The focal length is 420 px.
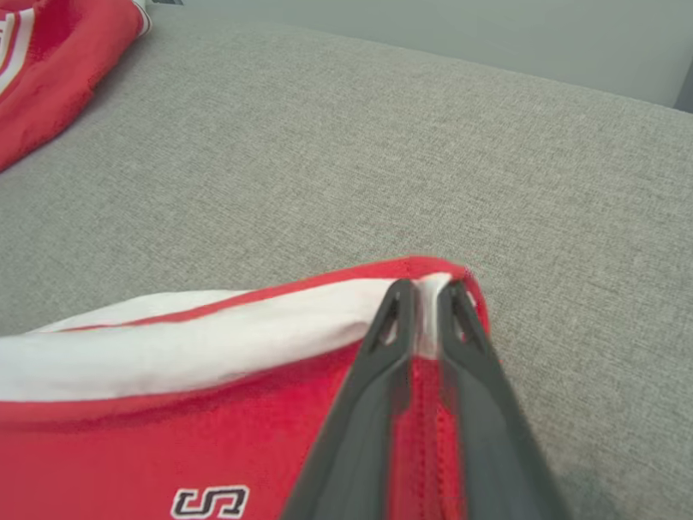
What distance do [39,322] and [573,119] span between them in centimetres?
26.8

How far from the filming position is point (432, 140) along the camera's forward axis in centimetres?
20.3

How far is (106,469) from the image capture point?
14.6cm

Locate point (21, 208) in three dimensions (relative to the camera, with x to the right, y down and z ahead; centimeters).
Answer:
(-18.2, -2.9, 26.0)

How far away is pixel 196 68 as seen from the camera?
290mm

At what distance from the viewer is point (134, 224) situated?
0.225 metres

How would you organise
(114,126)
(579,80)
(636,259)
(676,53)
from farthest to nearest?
1. (579,80)
2. (676,53)
3. (114,126)
4. (636,259)

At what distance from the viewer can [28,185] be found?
26.9 centimetres

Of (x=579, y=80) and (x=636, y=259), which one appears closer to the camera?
(x=636, y=259)

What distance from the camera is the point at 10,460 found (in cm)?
16.1

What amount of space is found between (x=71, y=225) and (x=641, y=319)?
26.9cm

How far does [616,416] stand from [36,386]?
19.0 cm

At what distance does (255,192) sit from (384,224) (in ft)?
0.228

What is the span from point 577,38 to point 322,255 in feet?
1.330

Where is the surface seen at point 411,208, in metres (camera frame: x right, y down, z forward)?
(0.029, -0.023, 0.184)

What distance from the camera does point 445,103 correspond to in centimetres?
21.6

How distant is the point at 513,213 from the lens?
16.9 centimetres

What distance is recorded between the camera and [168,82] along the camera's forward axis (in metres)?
0.288

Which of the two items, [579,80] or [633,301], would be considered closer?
[633,301]

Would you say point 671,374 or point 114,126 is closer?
point 671,374

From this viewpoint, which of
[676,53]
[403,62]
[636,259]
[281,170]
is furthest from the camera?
[676,53]

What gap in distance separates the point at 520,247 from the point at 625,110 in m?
0.096

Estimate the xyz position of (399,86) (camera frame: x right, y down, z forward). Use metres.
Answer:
(0.030, -0.096, 0.231)
